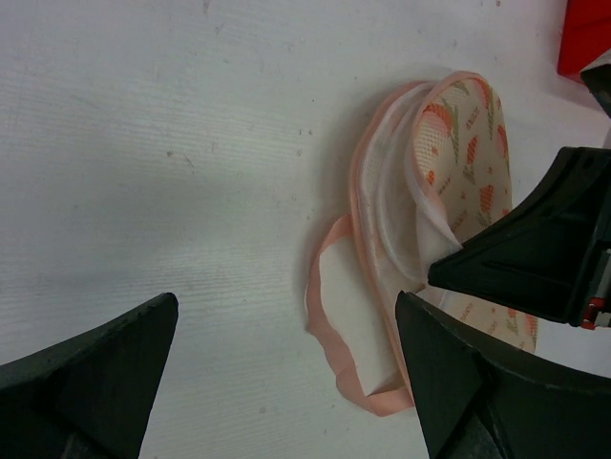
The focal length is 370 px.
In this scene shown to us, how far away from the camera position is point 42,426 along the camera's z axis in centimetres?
7.0

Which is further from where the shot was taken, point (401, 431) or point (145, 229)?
point (401, 431)

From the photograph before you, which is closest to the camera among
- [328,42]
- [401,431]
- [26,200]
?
[26,200]

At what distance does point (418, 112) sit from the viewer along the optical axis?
24.7 centimetres

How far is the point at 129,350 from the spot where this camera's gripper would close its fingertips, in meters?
0.06

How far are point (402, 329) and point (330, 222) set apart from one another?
14.3cm

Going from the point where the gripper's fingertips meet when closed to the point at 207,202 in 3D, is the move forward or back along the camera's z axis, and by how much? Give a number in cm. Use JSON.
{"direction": "forward", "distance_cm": 7.6}

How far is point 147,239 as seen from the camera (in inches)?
8.27

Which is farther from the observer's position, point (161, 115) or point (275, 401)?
point (275, 401)

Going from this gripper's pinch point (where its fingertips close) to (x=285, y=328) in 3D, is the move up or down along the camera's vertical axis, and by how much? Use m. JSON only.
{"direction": "down", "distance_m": 0.045}

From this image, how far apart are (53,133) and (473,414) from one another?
0.687 ft

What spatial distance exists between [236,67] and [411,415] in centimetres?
34.1

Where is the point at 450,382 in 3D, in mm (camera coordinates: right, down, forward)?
(36, 39, 95)

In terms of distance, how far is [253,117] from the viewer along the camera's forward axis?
0.23m

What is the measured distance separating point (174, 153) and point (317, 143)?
9.6cm

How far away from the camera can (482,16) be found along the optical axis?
1.063ft

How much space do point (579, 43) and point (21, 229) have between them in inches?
19.59

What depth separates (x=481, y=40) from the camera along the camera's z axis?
328 mm

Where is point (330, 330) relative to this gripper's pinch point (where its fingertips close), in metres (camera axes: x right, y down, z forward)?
(0.023, 0.051, 0.140)

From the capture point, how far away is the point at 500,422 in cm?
7.2

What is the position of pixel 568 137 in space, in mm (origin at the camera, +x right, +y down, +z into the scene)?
(301, -112, 431)

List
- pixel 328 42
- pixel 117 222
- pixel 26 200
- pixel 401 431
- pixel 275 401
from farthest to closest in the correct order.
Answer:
pixel 401 431 > pixel 275 401 > pixel 328 42 > pixel 117 222 > pixel 26 200

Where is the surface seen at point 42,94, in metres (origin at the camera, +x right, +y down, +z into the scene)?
(-0.128, -0.066, 0.175)

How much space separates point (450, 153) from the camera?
0.27 m

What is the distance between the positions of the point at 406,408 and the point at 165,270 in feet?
0.88

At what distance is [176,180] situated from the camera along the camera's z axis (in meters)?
0.21

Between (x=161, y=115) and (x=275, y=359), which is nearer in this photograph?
(x=161, y=115)
